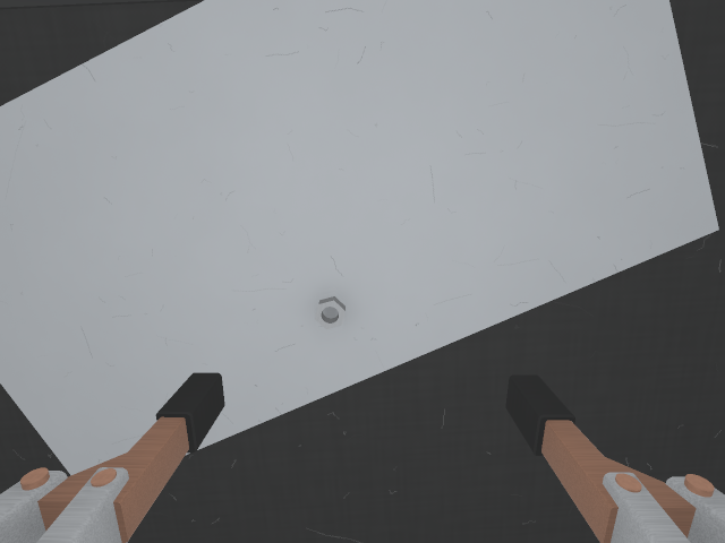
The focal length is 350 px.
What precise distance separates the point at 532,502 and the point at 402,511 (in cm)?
11.1

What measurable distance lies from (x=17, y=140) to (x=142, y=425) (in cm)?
21.4

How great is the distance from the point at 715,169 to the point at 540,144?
124 mm

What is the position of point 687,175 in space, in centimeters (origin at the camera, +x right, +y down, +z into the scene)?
(22.2, -6.5, 24.2)

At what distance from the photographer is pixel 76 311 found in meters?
0.252

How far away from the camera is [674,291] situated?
261mm

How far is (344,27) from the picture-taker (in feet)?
0.711

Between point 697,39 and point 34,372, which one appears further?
point 34,372

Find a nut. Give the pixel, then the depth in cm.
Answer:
(326, 320), 25.1 cm

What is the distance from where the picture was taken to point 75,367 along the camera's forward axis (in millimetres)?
261

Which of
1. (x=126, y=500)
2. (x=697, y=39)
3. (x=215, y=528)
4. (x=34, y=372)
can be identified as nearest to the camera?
(x=126, y=500)

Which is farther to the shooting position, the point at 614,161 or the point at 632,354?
the point at 632,354

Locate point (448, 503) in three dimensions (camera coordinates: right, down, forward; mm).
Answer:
(72, 196, 298)

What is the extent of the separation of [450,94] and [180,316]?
0.239 m

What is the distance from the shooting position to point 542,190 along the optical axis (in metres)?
0.242

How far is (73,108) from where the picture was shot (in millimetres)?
223

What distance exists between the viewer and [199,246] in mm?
244

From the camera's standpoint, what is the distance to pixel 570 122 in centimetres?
23.2
